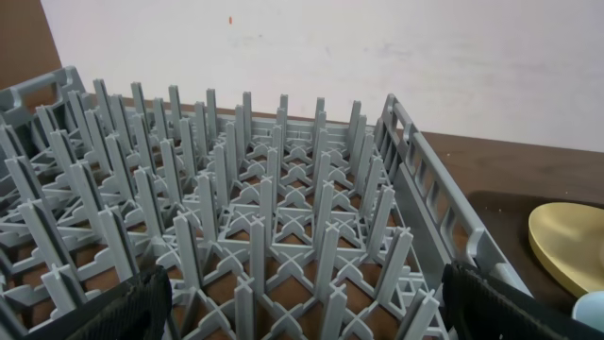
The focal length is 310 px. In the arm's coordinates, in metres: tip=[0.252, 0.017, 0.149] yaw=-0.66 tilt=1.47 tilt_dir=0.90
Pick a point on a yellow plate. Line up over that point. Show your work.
Yellow plate: at (564, 223)
Going straight down, the gripper lands: below the picture
Error right in the picture ≈ 0.337 m
Error up in the picture ≈ 0.223 m
Picture right, in the arm's axes = (cos(yaw), sin(yaw)) = (cos(-0.66), sin(-0.66)) = (0.790, -0.613)
Picture up, in the arm's axes = (-sin(yaw), cos(yaw)) = (0.613, 0.790)
Move = error right · picture right + error up · picture up = 0.337 · (0.790, -0.613) + 0.223 · (0.613, 0.790) = (0.403, -0.030) m
New position = tip + move = (0.252, 0.017) + (0.403, -0.030) = (0.655, -0.013) m
Length of the move = √(0.403² + (-0.030)²) = 0.404 m
Lined up already (within 0.02 m)? 0.404 ≥ 0.02, so no
